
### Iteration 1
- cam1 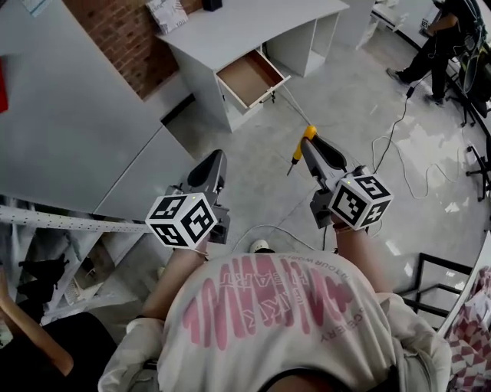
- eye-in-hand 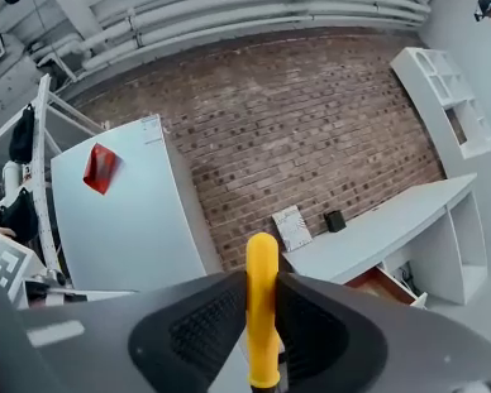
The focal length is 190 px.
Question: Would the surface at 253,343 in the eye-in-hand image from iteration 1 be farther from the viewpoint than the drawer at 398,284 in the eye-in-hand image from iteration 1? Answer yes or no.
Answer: No

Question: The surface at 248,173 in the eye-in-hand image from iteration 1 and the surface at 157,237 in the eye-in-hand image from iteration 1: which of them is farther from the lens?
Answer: surface at 248,173 in the eye-in-hand image from iteration 1


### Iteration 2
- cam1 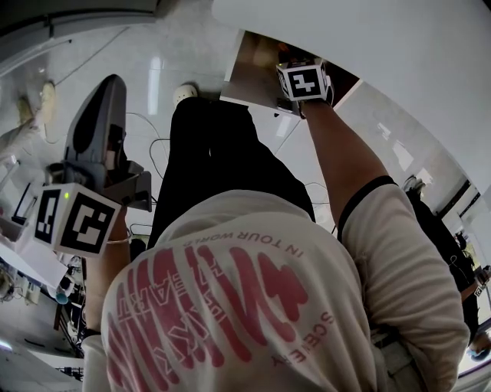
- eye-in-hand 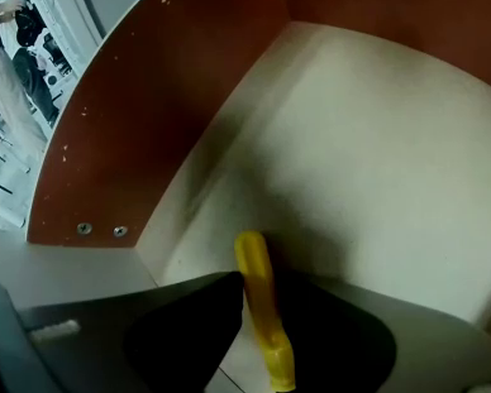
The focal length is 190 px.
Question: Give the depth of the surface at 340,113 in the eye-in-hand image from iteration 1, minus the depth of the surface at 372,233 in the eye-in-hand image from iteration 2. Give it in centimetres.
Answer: 124.9

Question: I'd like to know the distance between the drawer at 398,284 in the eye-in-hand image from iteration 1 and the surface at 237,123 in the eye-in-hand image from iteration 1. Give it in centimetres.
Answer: 133.6

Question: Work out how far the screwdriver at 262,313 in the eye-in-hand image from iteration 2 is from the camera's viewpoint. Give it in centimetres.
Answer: 10.6

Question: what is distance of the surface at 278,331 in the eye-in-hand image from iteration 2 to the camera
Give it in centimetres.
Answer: 10.4

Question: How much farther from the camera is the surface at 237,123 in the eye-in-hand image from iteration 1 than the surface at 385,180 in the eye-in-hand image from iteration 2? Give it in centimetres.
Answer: 122.6

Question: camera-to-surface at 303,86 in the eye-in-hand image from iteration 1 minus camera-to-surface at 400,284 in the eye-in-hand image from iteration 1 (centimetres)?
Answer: 76.7

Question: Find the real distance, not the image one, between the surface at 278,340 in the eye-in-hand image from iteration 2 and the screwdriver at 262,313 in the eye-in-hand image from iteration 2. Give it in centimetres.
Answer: 2.3

